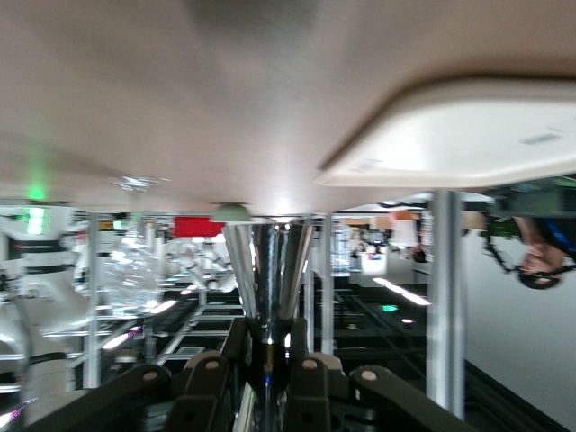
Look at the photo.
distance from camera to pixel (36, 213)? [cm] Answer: ~100.0 centimeters
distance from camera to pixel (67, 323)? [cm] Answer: ~104.9 centimeters
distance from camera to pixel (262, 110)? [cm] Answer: ~20.5 centimeters
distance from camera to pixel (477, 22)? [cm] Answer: ~11.4 centimeters
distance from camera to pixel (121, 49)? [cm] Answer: ~13.2 centimeters
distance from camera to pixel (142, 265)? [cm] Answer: ~49.8 centimeters
